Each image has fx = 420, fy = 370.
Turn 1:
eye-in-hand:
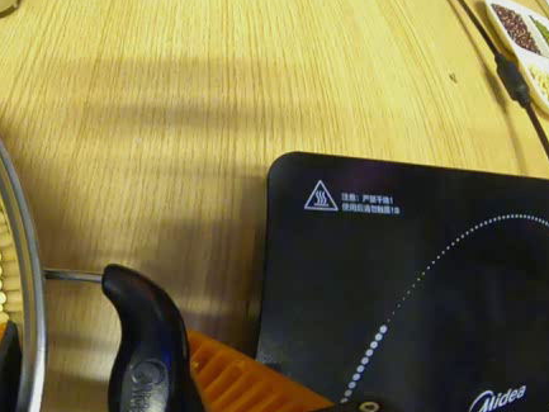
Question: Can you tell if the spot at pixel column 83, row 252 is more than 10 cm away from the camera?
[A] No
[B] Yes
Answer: [B] Yes

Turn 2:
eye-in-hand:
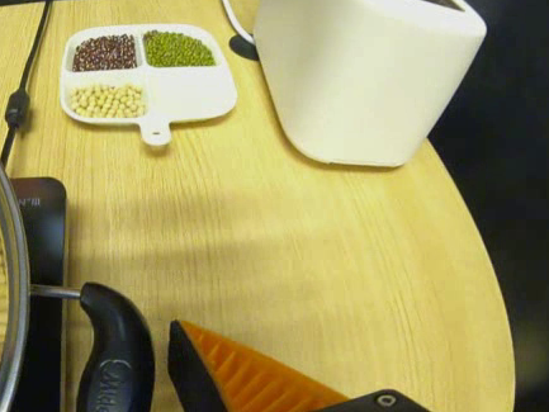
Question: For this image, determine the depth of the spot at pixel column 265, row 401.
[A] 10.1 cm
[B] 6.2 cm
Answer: [A] 10.1 cm

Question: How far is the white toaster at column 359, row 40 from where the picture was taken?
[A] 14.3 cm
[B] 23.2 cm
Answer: [B] 23.2 cm

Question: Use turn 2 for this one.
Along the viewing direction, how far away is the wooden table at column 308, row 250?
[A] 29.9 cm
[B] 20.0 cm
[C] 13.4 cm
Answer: [A] 29.9 cm

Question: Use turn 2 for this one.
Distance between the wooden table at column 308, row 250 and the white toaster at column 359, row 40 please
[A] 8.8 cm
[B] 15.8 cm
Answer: [B] 15.8 cm

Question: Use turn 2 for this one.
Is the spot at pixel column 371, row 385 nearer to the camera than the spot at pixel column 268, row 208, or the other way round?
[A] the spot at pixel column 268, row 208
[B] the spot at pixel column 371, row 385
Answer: [B] the spot at pixel column 371, row 385

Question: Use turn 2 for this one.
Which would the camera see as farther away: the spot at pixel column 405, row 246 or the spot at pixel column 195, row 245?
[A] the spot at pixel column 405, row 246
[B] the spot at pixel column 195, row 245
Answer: [A] the spot at pixel column 405, row 246

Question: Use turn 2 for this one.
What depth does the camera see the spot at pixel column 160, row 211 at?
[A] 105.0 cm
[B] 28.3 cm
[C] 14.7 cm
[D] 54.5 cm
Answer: [B] 28.3 cm

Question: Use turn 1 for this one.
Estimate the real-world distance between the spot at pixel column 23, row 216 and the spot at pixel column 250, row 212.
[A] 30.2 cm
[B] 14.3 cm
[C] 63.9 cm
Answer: [B] 14.3 cm

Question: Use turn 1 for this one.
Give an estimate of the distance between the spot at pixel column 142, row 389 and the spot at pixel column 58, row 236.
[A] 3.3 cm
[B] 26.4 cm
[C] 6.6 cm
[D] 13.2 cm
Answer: [D] 13.2 cm

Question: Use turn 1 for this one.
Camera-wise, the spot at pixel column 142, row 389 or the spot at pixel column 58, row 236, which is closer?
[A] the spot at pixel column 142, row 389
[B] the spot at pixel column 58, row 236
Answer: [A] the spot at pixel column 142, row 389

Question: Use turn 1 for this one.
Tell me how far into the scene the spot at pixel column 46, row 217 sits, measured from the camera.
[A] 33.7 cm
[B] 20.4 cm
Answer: [B] 20.4 cm

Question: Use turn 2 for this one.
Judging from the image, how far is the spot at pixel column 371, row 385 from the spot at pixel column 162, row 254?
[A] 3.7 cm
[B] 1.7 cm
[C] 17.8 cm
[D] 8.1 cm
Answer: [C] 17.8 cm

